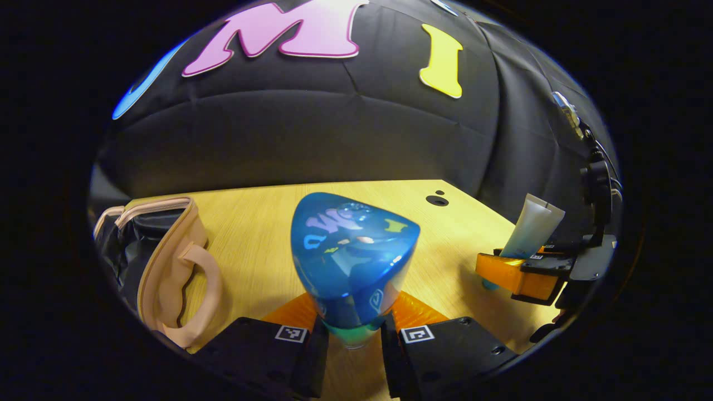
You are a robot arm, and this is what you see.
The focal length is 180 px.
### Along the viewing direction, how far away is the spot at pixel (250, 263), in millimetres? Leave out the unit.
179

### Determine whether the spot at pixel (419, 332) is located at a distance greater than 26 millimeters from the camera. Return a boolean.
true

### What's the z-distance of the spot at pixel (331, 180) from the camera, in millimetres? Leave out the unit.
366

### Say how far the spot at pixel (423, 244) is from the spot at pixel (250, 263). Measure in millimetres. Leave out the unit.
233

